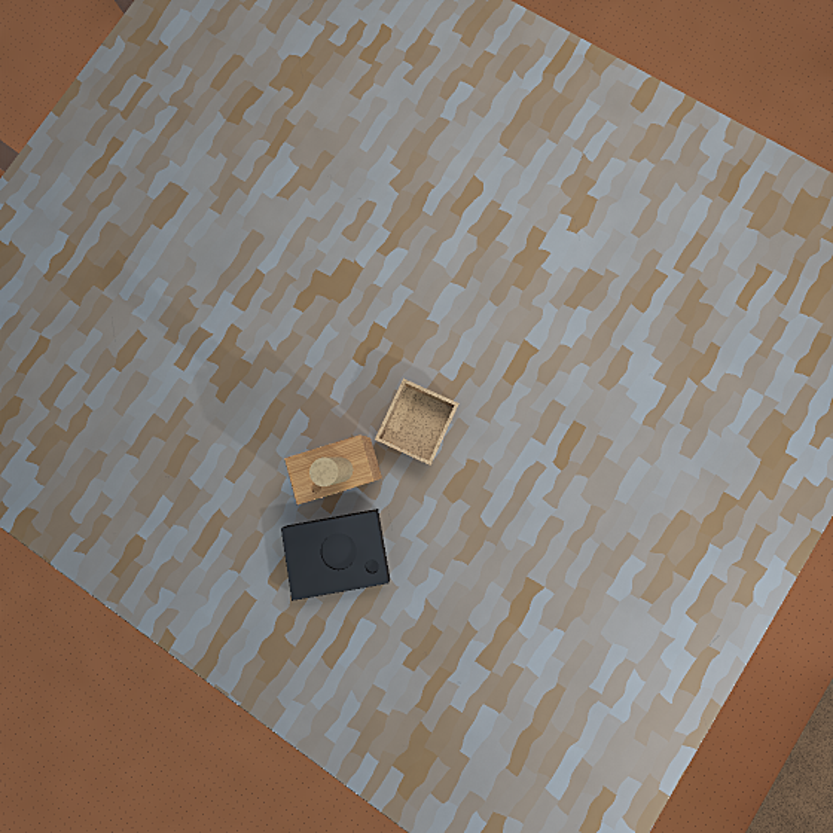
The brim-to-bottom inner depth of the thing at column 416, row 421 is 0.9 inches.
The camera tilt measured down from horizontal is 84 deg.
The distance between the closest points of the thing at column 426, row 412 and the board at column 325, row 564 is 2.5 inches.
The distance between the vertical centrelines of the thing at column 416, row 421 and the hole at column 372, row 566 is 5.8 inches.
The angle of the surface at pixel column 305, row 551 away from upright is 90 deg.
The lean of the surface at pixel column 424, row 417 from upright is 90 deg.
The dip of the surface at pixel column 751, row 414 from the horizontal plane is 0 deg.
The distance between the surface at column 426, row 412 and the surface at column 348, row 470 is 4.6 inches.
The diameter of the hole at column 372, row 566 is 0.5 inches.
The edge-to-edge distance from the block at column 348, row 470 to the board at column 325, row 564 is 0.8 inches.
